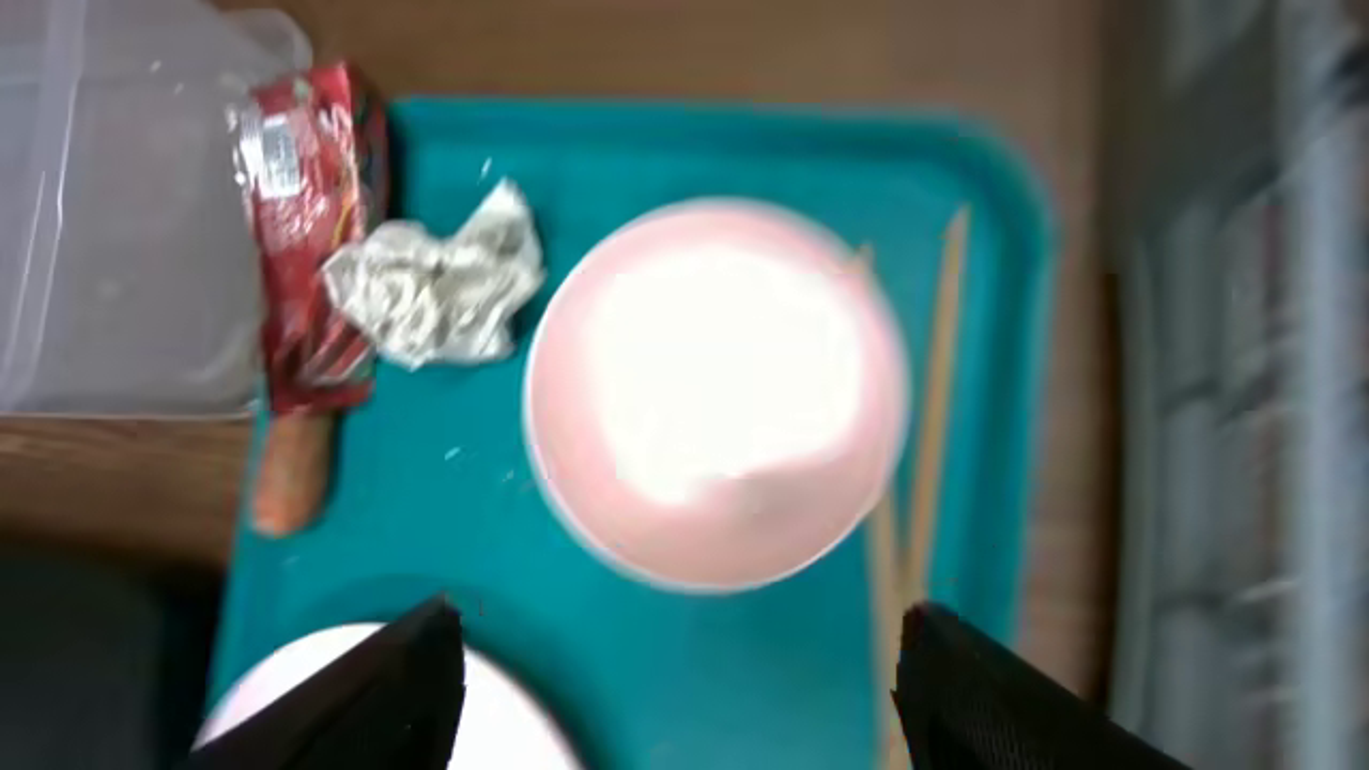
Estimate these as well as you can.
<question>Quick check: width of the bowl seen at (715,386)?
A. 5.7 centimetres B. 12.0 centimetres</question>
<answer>B.</answer>
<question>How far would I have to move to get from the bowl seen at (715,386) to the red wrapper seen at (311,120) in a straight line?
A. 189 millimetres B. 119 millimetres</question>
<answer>A.</answer>
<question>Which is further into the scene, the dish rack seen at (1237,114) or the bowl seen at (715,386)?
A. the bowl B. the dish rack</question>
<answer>A.</answer>
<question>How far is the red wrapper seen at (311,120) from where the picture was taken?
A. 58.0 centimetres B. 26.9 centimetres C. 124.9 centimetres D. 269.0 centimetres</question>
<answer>B.</answer>
